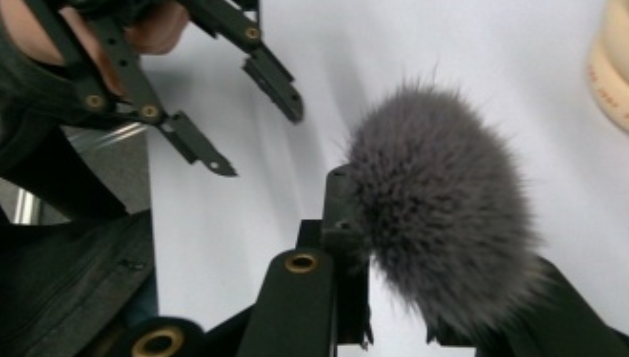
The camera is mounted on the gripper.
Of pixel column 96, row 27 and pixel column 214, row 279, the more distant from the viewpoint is pixel column 214, row 279.
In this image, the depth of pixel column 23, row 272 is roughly 15.4 inches.
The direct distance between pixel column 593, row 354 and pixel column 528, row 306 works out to 0.4 inches.
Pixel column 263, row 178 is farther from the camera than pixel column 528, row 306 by 9.0 inches.
